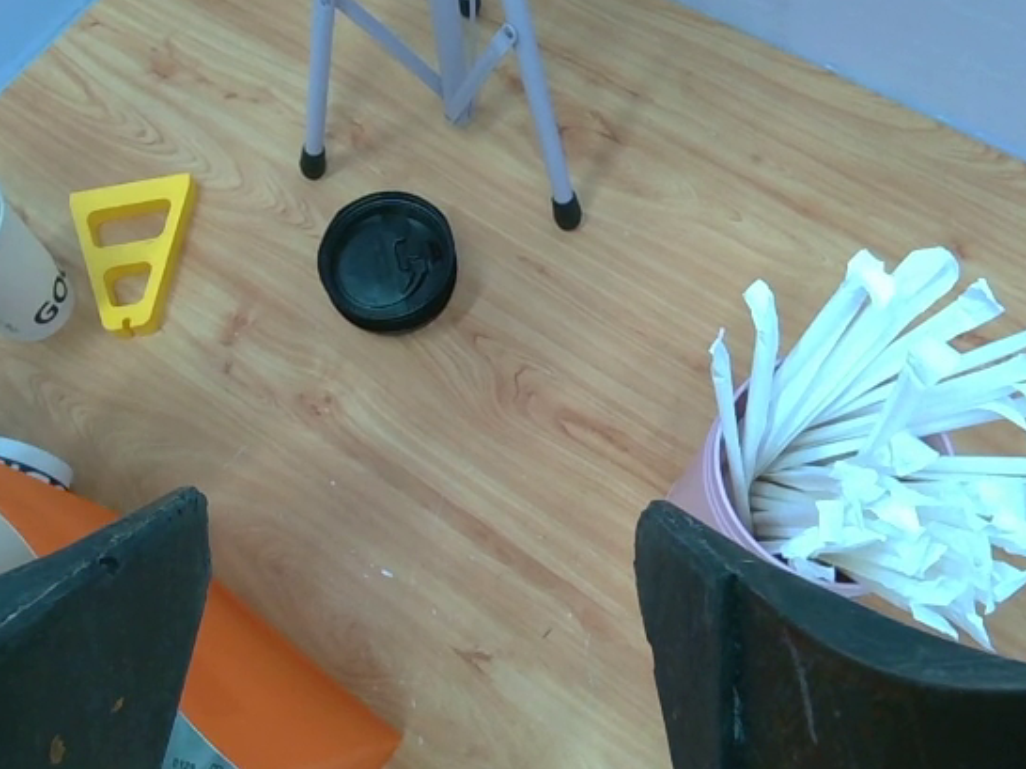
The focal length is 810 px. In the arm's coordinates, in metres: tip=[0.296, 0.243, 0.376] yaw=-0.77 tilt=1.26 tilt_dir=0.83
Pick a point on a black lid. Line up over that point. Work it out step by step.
Black lid: at (386, 254)
Spot straight below the gripper: (498, 666)
Offset right in the image ≈ -0.069 m
Offset up in the image ≈ 0.264 m
Image right, in the arm's axes = (cos(yaw), sin(yaw)) = (cos(-0.77), sin(-0.77)) = (0.718, -0.696)
Image up, in the arm's axes = (-sin(yaw), cos(yaw)) = (0.696, 0.718)
Move = offset right × image right + offset up × image up = -0.069 × (0.718, -0.696) + 0.264 × (0.696, 0.718) = (0.134, 0.238) m
Goal = tip + move = (0.296, 0.243) + (0.134, 0.238) = (0.430, 0.481) m
Distance to move = √(0.134² + 0.238²) = 0.273 m
Already lined up (within 0.02 m)? 0.273 ≥ 0.02, so no
